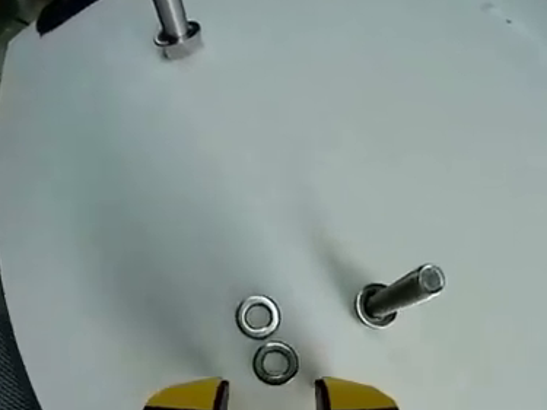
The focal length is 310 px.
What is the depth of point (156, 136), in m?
0.174
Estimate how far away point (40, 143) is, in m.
0.187
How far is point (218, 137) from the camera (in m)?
0.169
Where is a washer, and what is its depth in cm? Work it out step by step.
Location: (255, 331)
Endpoints: (258, 295), (258, 339)
Size in the image = 339 - 295 = 44 px
True size ≈ 2.0 cm
Depth = focal length * true size / size in the image = 310 * 2.0 / 44 = 14.1 cm
